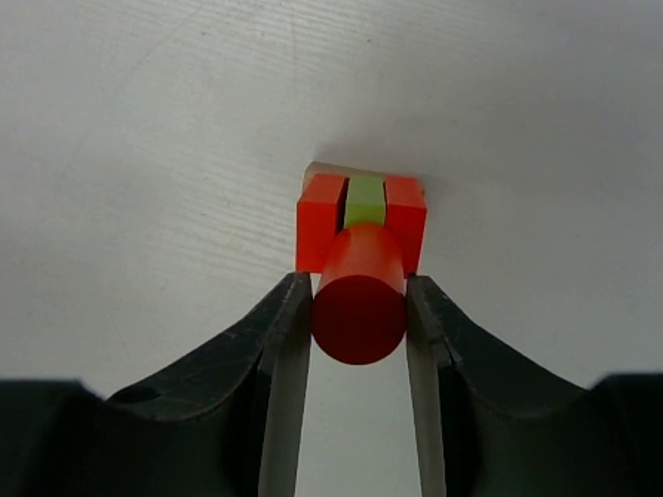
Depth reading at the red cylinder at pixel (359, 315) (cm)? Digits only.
14.4

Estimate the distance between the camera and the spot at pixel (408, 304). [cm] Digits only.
14.3

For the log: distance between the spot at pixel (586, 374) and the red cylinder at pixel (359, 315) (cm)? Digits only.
18.5

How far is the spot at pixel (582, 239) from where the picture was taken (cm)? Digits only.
26.0

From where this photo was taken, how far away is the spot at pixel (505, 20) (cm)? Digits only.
23.2

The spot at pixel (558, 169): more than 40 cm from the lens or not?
no

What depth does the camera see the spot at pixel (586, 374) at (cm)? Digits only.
28.1

